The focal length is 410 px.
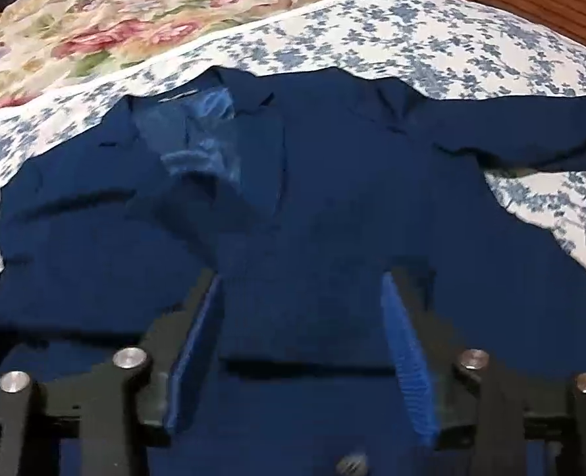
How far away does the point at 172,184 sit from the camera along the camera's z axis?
1.199ft

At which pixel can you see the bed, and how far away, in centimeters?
(544, 49), 50.9 centimeters

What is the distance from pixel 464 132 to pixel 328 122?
5.70 inches

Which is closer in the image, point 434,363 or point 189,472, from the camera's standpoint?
point 434,363

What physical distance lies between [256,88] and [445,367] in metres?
0.450

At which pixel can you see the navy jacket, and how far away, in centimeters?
(326,214), 33.1 centimeters

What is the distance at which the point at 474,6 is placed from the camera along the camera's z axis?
62.2 centimetres

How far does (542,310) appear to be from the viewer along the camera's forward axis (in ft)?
0.817

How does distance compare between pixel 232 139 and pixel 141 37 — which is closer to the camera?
pixel 232 139

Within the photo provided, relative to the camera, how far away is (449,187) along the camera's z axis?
0.342 metres

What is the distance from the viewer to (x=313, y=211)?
0.335m

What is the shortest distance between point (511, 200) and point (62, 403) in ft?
1.246

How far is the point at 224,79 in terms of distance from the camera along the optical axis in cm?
48.0

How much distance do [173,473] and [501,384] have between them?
0.652ft

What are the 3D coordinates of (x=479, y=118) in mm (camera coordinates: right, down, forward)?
(205, -127, 398)

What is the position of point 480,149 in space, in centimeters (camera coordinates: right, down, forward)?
(18.6, -8.4, 36.5)

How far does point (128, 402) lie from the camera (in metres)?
0.069

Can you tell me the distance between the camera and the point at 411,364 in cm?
8.9

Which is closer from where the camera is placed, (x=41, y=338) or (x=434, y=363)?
(x=434, y=363)
